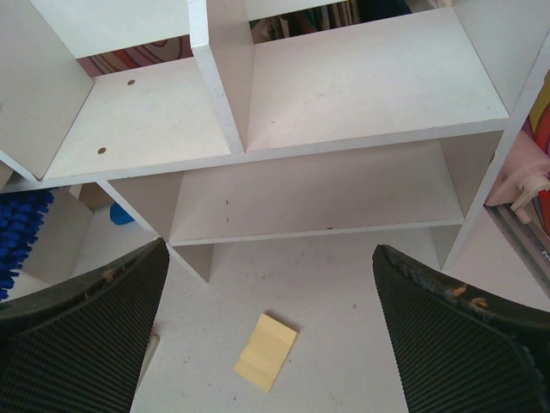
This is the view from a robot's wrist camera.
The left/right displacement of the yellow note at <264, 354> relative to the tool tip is 1.1 centimeters to the left.
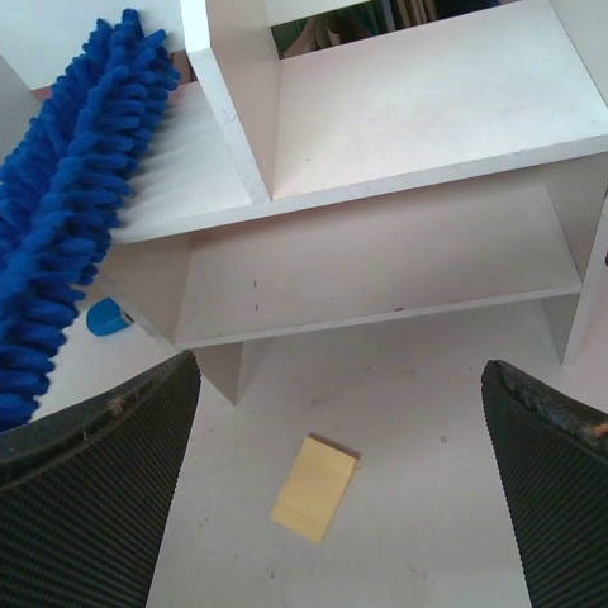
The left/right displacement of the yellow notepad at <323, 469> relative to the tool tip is 1.9 centimeters to the left.
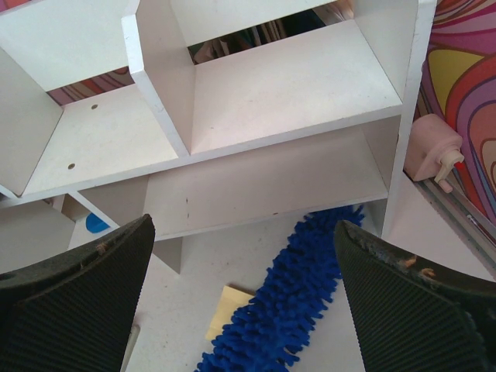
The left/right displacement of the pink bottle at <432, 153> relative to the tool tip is 26.0 centimeters to the right.
